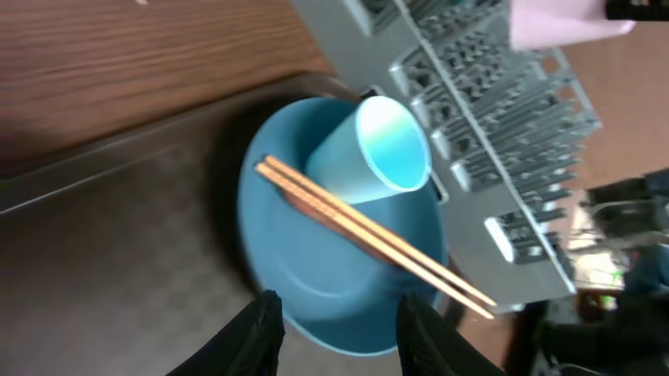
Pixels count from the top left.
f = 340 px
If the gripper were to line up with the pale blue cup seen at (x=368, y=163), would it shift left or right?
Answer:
Right
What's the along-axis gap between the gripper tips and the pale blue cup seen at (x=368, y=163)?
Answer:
~14.5 cm
